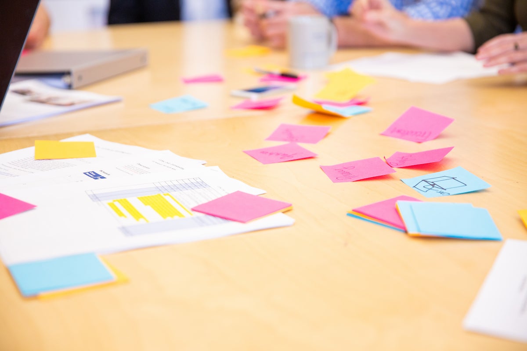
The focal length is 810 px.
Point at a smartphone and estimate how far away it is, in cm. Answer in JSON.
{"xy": [262, 91], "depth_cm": 121.7}
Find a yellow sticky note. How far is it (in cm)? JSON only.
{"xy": [74, 291], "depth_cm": 65.7}
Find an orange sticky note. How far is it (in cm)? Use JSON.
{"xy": [63, 149], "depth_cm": 92.4}
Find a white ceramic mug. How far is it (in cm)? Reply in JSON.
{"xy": [311, 41], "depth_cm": 140.9}
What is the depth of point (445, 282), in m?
0.671
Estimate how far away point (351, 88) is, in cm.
120.2
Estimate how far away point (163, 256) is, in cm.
70.2
